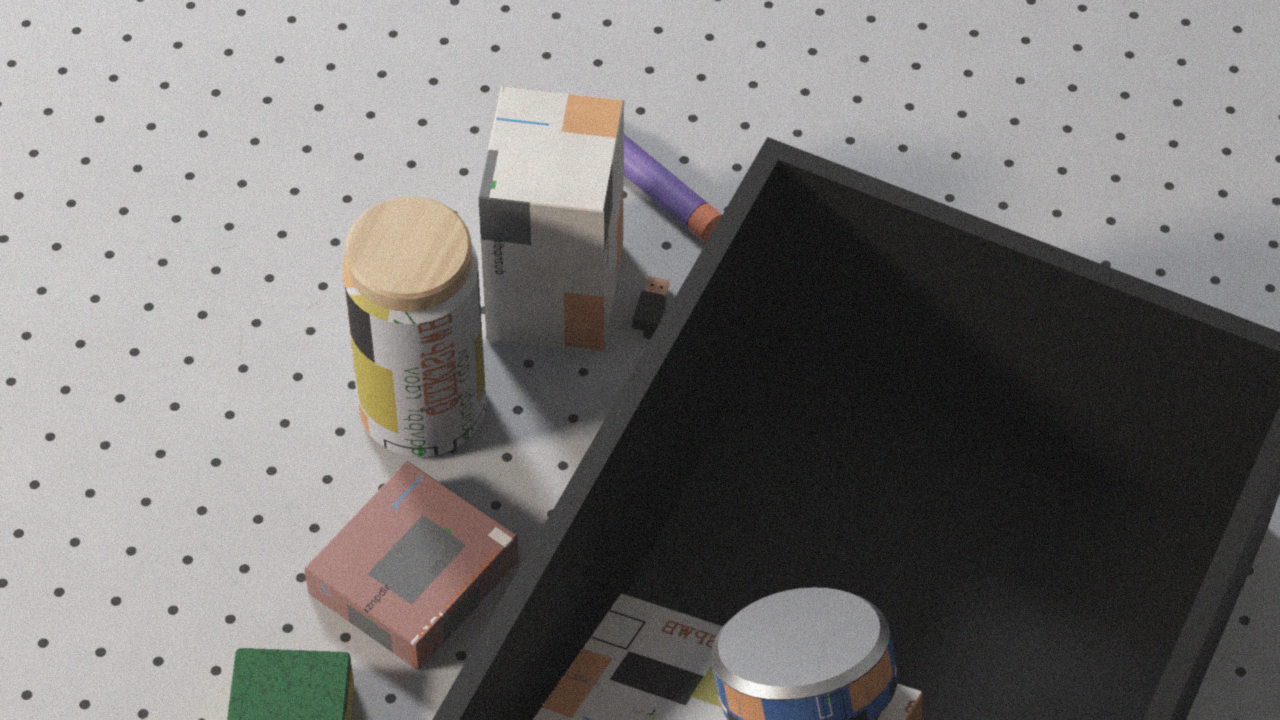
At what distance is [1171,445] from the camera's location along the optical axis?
1.648 meters

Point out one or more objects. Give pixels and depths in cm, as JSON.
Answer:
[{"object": "jar", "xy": [415, 326], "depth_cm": 159.6}, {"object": "marker", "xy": [669, 191], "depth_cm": 178.4}]

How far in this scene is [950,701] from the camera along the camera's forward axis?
162.5 centimetres

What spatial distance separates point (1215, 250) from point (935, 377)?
0.662 feet

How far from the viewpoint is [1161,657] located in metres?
1.640

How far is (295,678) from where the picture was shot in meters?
1.597

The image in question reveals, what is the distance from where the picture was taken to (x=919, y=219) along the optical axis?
5.224 ft

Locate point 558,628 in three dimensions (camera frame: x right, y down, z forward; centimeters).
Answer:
(-4.0, 13.1, 154.4)

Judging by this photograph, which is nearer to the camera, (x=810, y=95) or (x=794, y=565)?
(x=794, y=565)

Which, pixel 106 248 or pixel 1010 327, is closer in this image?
pixel 1010 327

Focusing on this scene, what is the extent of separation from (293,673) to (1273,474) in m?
0.495

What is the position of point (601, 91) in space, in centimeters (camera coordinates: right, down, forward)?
(-2.2, -15.6, 184.6)

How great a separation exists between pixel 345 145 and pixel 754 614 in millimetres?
455

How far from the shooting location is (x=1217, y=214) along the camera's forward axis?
1.801m

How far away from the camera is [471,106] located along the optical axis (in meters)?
1.839

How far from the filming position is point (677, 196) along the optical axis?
70.16 inches

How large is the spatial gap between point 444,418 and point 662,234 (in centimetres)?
19.3

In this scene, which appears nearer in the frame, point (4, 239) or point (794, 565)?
point (794, 565)
